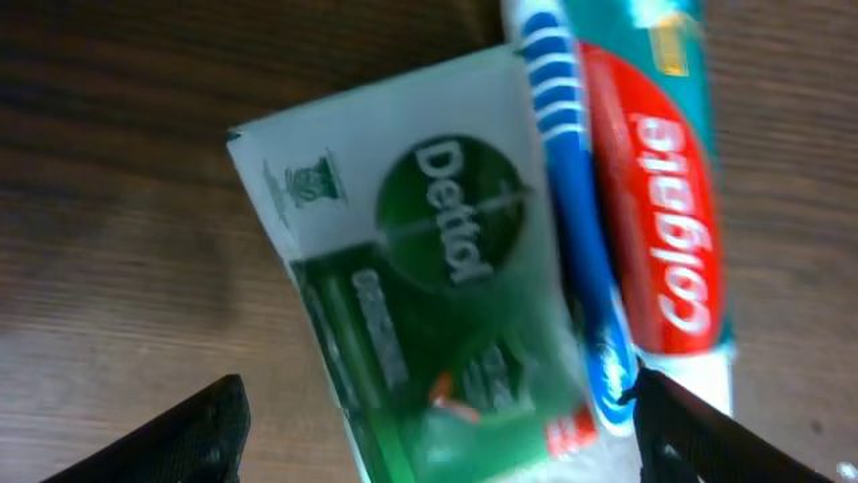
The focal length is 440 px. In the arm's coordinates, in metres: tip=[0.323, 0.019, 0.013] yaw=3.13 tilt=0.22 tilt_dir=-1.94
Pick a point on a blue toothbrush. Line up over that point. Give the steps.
Blue toothbrush: at (538, 24)
Where the gripper would land: (424, 399)
Offset right in the image: about 0.019 m
Offset up in the image: about 0.075 m
Image right, in the arm's axes = (cos(yaw), sin(yaw)) = (cos(3.13), sin(3.13)) = (-1.000, 0.012)
Image up, in the arm's axes = (-sin(yaw), cos(yaw)) = (-0.012, -1.000)
Move = offset right * image right + offset up * image up = 0.019 * (-1.000, 0.012) + 0.075 * (-0.012, -1.000) = (-0.020, -0.075) m
Target = tip + move = (0.323, 0.019) + (-0.020, -0.075) = (0.303, -0.056) m
Length of the move = sqrt((-0.020)^2 + (-0.075)^2) = 0.078 m
Lined up to begin with (within 0.02 m)? 0.078 >= 0.02, so no
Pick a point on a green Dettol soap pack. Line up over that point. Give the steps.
Green Dettol soap pack: at (392, 172)
Where the gripper would land: (424, 399)
Offset right in the image: about -0.007 m
Offset up in the image: about 0.050 m
Image right, in the arm's axes = (cos(yaw), sin(yaw)) = (cos(3.13), sin(3.13)) = (-1.000, 0.012)
Image up, in the arm's axes = (-sin(yaw), cos(yaw)) = (-0.012, -1.000)
Move = offset right * image right + offset up * image up = -0.007 * (-1.000, 0.012) + 0.050 * (-0.012, -1.000) = (0.006, -0.050) m
Target = tip + move = (0.323, 0.019) + (0.006, -0.050) = (0.329, -0.031) m
Length of the move = sqrt(0.006^2 + (-0.050)^2) = 0.050 m
Lined up to begin with (within 0.02 m)? 0.050 >= 0.02, so no
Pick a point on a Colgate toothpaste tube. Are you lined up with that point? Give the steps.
Colgate toothpaste tube: at (638, 34)
Where the gripper would land: (424, 399)
Offset right in the image: about 0.038 m
Offset up in the image: about 0.074 m
Image right, in the arm's axes = (cos(yaw), sin(yaw)) = (cos(3.13), sin(3.13)) = (-1.000, 0.012)
Image up, in the arm's axes = (-sin(yaw), cos(yaw)) = (-0.012, -1.000)
Move = offset right * image right + offset up * image up = 0.038 * (-1.000, 0.012) + 0.074 * (-0.012, -1.000) = (-0.039, -0.074) m
Target = tip + move = (0.323, 0.019) + (-0.039, -0.074) = (0.284, -0.055) m
Length of the move = sqrt((-0.039)^2 + (-0.074)^2) = 0.084 m
Lined up (within 0.02 m)? 0.084 >= 0.02, so no
